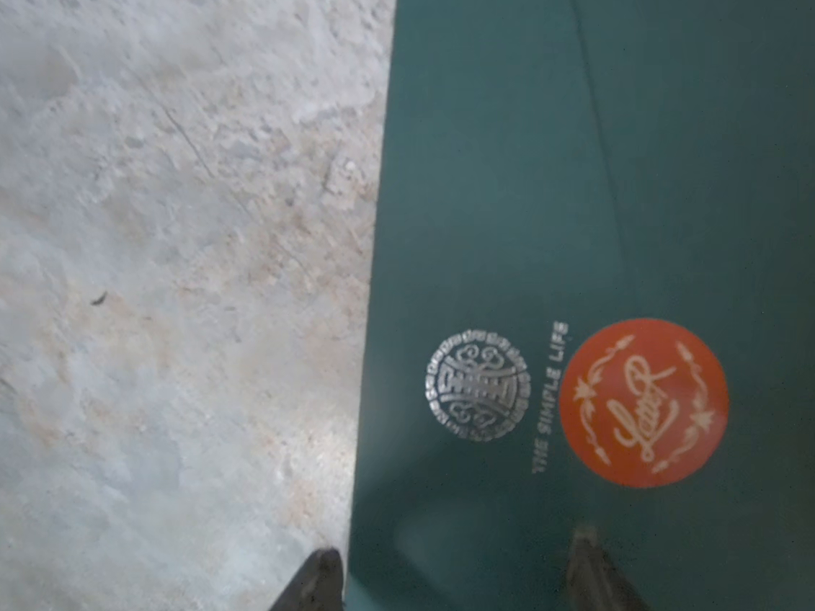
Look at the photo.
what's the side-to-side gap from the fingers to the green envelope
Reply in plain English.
0.051 m to the right, roughly.
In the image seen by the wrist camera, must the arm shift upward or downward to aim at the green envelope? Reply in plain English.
Up in the wrist-cam view.
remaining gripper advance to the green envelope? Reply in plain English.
The green envelope: 0.040 m.
